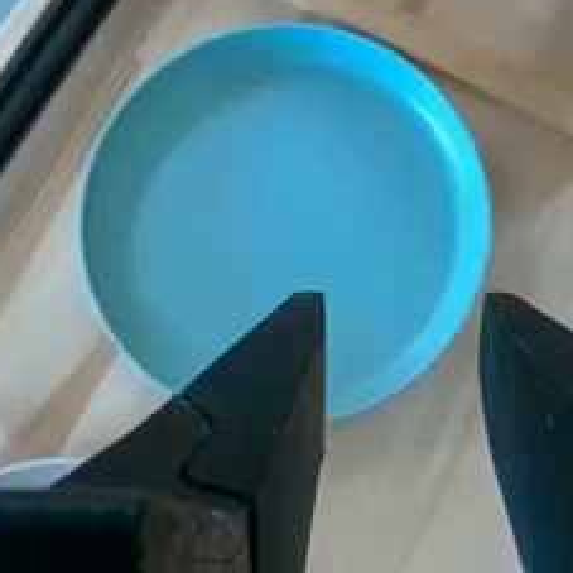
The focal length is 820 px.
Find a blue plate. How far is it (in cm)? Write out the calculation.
Position in the image: (286, 177)
Endpoints: (85, 182), (489, 249)
Size in the image = √((489 - 85)² + (249 - 182)²) = 410 px
True size ≈ 18.8 cm
Distance = focal length · true size / size in the image = 820 · 18.8 / 410 = 37.6 cm
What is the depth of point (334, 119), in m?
0.403
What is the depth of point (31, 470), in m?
0.345
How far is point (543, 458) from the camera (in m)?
0.082
